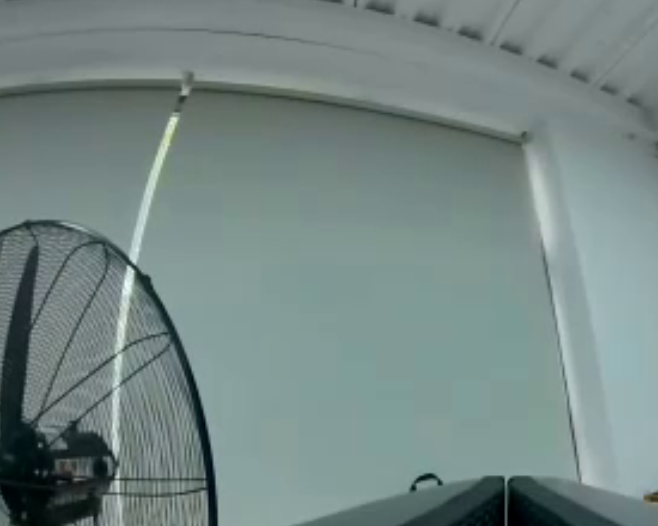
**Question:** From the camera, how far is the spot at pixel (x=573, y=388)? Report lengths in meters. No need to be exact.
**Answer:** Approx. 1.15 m

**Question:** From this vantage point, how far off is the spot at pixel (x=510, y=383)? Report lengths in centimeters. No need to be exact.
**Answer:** Approx. 118 cm

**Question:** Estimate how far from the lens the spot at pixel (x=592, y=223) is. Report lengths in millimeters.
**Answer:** Approx. 1299 mm

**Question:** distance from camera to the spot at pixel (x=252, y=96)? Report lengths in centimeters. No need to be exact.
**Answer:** Approx. 161 cm

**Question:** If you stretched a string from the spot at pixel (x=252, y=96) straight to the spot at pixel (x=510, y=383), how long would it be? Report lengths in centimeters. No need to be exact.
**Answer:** Approx. 160 cm

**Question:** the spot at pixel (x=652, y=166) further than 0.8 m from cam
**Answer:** Yes

